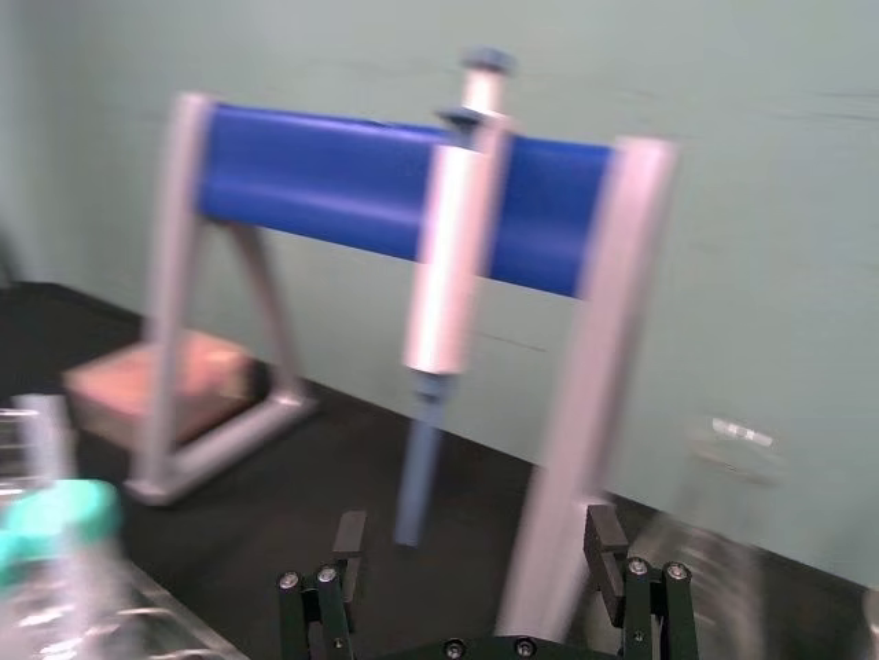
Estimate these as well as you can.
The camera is 296 millimetres above the table.
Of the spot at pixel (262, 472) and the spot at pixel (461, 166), the spot at pixel (461, 166) is higher.
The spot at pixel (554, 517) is 105 millimetres above the table.
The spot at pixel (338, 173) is 242 millimetres above the table.
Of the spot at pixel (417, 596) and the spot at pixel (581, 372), the spot at pixel (581, 372) is higher.
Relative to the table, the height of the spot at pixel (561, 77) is 297 millimetres.
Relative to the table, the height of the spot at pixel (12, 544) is 125 millimetres.
